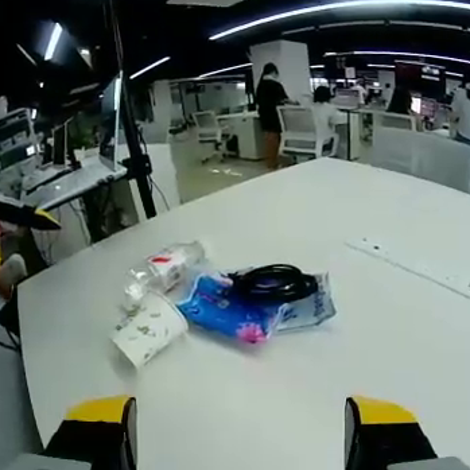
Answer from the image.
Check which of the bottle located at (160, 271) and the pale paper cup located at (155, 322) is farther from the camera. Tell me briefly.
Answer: The bottle.
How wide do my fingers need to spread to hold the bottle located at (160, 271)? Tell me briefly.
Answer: Around 58 millimetres, I'd say.
